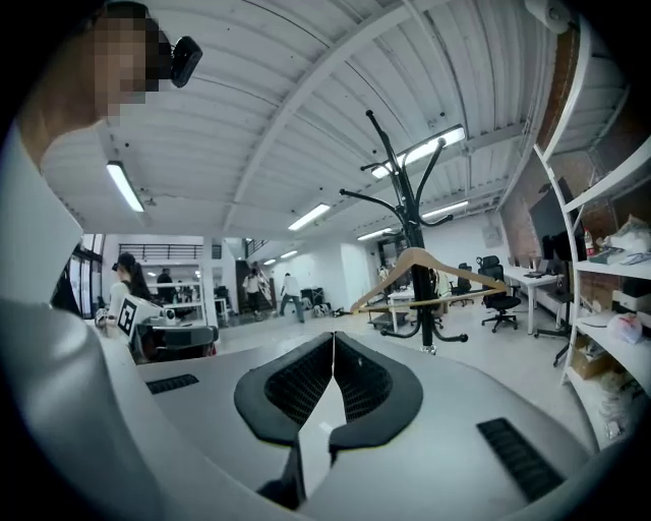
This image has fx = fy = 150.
Guess how far the rack at [406, 204] is from the lens.
A) 26 cm
B) 43 cm
C) 10 cm
D) 16 cm
B)
Next: depth of point [295, 250] minus depth of point [210, 221].
A) 256 cm
B) 133 cm
C) 69 cm
A)
Could you work out the distance between point [280, 205] and the rack at [406, 204]?
A) 893 cm
B) 528 cm
C) 312 cm
D) 1510 cm
C)
Give me the depth of point [201, 265].
A) 2058 cm
B) 575 cm
C) 1088 cm
D) 304 cm
D)
Length of the straight line joining point [440, 229] and point [418, 289]?
A) 808 cm
B) 530 cm
B)
If I drew a straight line from point [210, 221] to point [471, 224], how long would it be?
A) 148 cm
B) 737 cm
C) 253 cm
D) 432 cm
B)
Report the depth value at point [280, 205].
A) 170 cm
B) 308 cm
C) 52 cm
D) 94 cm
B)
What's the camera depth reading for point [440, 229]?
A) 438 cm
B) 136 cm
C) 244 cm
A)
